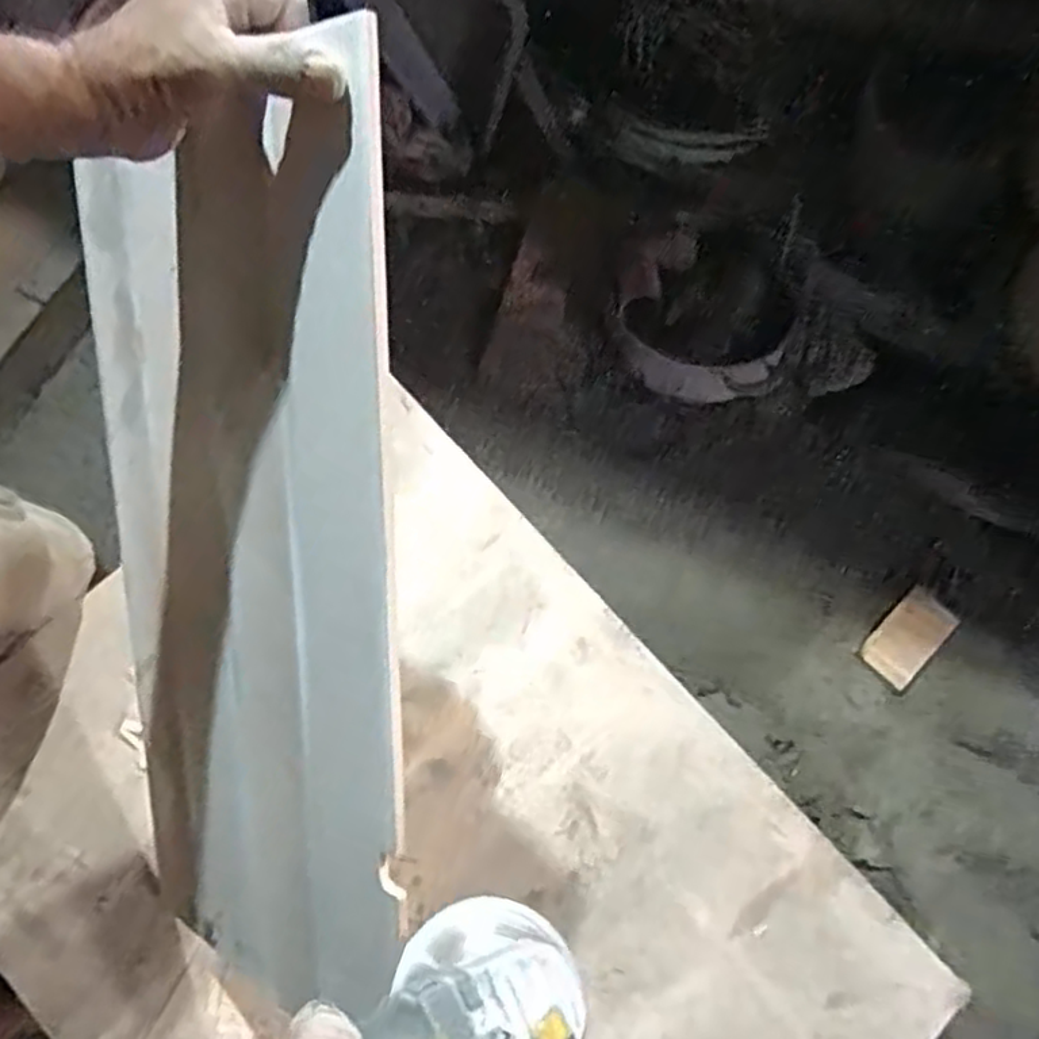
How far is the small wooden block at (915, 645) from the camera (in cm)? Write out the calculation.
Edge pixels: (939, 601), (876, 674)
Real size ≈ 12.7 cm
Size in pixels = √((939 − 876)² + (674 − 601)²) = 96 px
Focal length ≈ 850 px
Distance = focal length × real size ÷ size in pixels = 850 × 12.7 ÷ 96 = 112.4 cm
